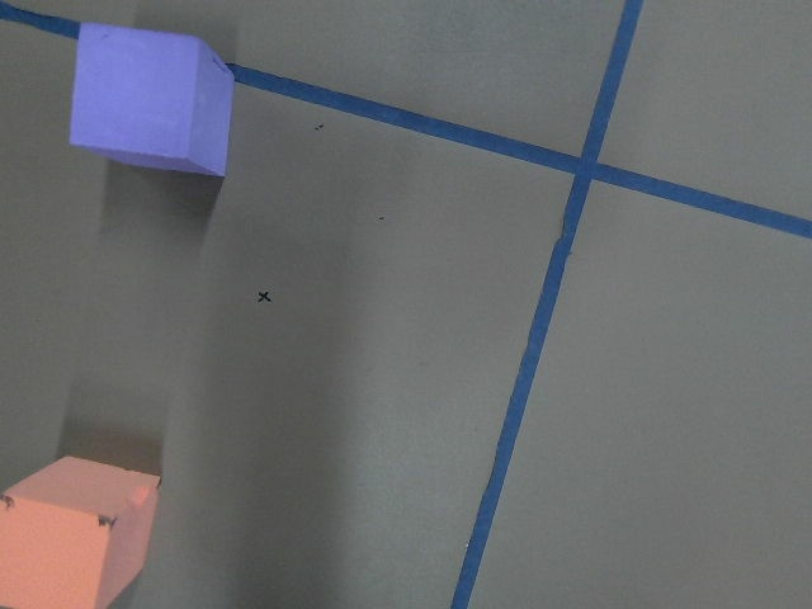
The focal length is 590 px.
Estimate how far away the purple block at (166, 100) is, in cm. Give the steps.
Physical size: about 7.9 cm
Endpoints: (73, 89), (229, 108)
Size in pixels = sqrt((229 - 73)^2 + (108 - 89)^2) = 157 px
Distance from the camera = focal length * physical size / size in pixels = 590 * 7.9 / 157 = 29.7 cm
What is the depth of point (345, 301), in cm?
35.5
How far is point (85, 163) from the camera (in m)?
0.349
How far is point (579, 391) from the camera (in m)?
0.359
